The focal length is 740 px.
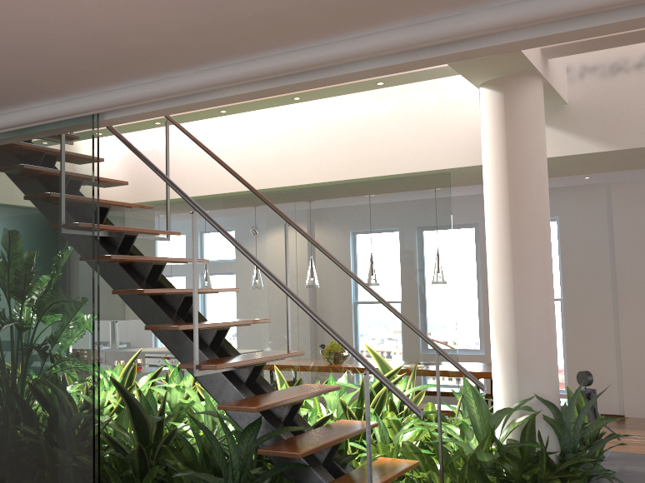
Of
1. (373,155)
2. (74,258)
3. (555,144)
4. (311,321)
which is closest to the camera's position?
(74,258)

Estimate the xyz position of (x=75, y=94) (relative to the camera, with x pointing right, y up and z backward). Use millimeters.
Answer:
(-1052, 626, -3086)

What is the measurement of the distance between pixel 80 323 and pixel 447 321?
8.55ft

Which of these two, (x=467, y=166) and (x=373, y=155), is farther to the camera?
(x=373, y=155)

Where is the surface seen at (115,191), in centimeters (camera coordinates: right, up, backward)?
(-177, 43, -621)

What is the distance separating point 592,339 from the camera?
8.90 metres

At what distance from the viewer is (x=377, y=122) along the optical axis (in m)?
5.11

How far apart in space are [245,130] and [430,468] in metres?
2.97

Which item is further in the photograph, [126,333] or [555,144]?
[126,333]

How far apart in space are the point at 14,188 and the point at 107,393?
209 centimetres

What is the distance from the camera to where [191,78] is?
111 inches

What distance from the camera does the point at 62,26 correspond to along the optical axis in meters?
2.31

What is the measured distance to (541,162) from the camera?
152 inches

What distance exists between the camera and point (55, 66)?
270 centimetres

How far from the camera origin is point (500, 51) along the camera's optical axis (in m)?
2.50

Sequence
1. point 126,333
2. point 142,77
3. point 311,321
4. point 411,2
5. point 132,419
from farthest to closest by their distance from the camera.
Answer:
point 126,333 → point 311,321 → point 132,419 → point 142,77 → point 411,2

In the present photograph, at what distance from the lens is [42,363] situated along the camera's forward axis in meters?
3.26

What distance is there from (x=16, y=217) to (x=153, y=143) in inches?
108

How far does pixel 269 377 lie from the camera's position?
5.58 m

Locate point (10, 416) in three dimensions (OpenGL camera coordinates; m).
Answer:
(-1.44, -0.81, -3.34)

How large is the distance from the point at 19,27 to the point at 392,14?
3.90 ft

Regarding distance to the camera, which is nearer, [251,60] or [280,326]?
[251,60]

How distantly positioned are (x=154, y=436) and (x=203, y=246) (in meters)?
2.35
